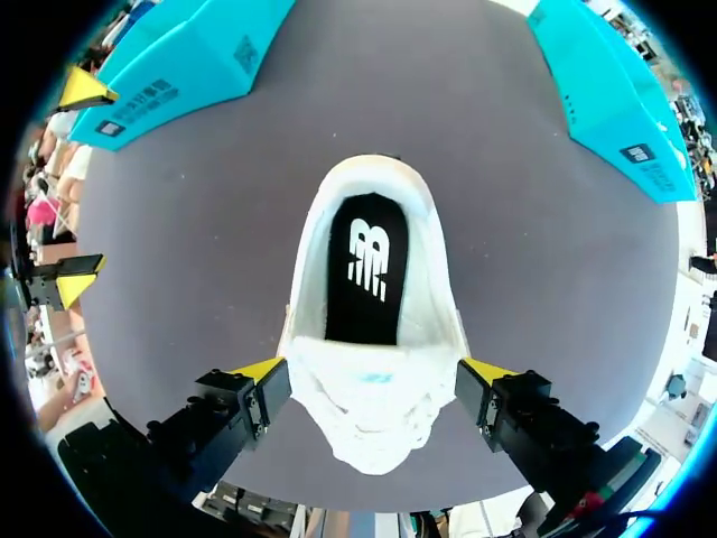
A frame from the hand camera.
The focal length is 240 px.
Between the surface at column 570, row 302 and the dark insole at column 364, row 269, the object deeper in the scene is the surface at column 570, row 302.
Between the surface at column 286, row 455 and the surface at column 352, row 267, the one that lies farther from the camera is the surface at column 286, row 455.
The segment joining the surface at column 375, row 304 and the surface at column 352, row 267 has a length of 3.3 centimetres.
The camera's distance to the surface at column 213, row 323 is greater than its distance to the surface at column 375, row 304 by 4.5 centimetres.
Relative to the camera, the surface at column 490, row 337 sits at a depth of 22.3 centimetres.
